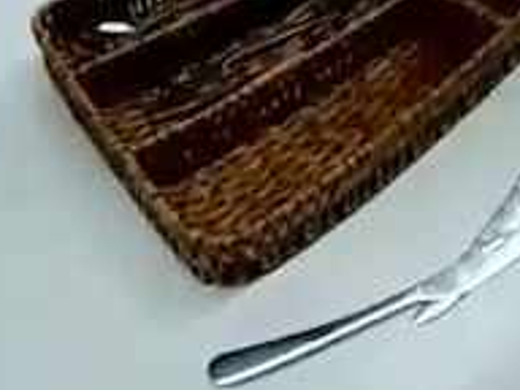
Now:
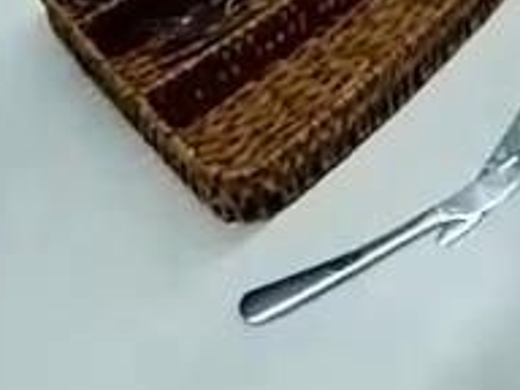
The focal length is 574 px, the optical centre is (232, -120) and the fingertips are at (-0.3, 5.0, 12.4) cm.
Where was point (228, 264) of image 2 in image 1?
[204, 324]
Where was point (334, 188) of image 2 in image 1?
[315, 259]
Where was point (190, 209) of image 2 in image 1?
[171, 268]
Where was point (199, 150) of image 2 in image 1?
[182, 211]
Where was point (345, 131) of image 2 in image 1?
[331, 204]
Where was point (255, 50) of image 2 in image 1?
[248, 115]
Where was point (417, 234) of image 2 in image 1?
[394, 311]
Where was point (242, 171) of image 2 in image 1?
[223, 238]
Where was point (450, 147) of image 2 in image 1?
[436, 225]
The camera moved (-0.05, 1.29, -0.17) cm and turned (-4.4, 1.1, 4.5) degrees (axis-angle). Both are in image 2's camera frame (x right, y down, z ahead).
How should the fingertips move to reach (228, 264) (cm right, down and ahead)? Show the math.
In image 1: (204, 324)
Lens distortion: too large to triangulate
Estimated depth: about 24.4 cm
Right of the camera: about -0.2 cm
Down from the camera: about 19.5 cm
From the fingertips = (right, down, depth) - fingertips = (-0.2, 19.5, 24.4) - (-0.3, 5.0, 12.4) = (0.1, 14.5, 12.0) cm
Between the fingers? no
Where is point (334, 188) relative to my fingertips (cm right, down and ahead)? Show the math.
In image 1: (315, 259)
Lens distortion: too large to triangulate
Estimated depth: about 27.7 cm
Right of the camera: about 5.5 cm
Down from the camera: about 16.8 cm
From the fingertips = (right, down, depth) - fingertips = (5.5, 16.8, 27.7) - (-0.3, 5.0, 12.4) = (5.8, 11.8, 15.3) cm
Between the fingers? no
